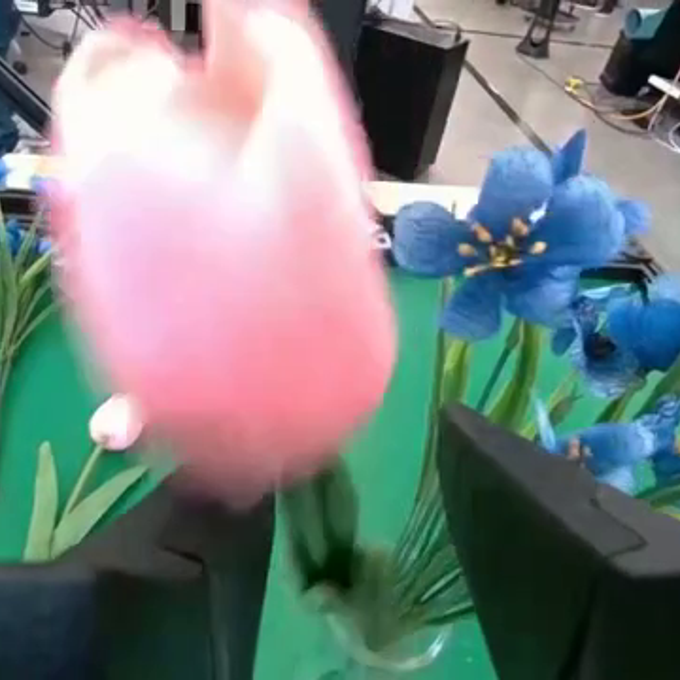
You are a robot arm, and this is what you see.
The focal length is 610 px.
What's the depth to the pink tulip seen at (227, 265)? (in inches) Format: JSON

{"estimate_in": 2.7}

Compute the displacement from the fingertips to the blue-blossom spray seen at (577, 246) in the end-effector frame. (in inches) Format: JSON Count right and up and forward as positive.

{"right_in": 1.4, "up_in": 1.4, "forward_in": 0.1}

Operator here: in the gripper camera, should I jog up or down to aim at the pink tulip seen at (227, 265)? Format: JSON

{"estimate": "up"}

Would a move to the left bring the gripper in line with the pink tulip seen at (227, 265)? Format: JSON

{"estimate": true}

